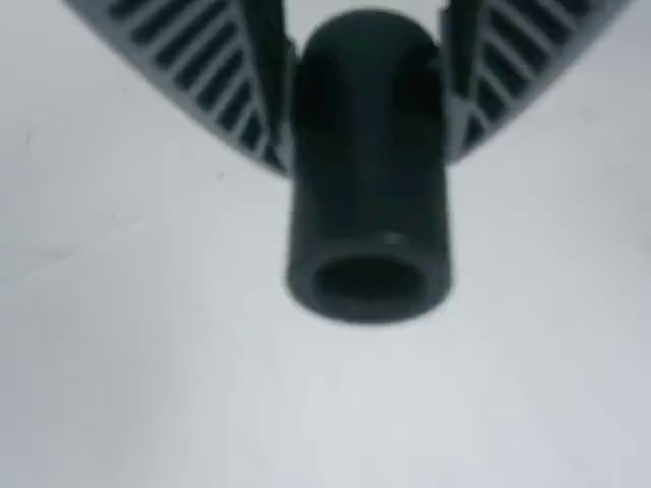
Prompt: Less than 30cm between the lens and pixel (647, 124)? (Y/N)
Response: Y.

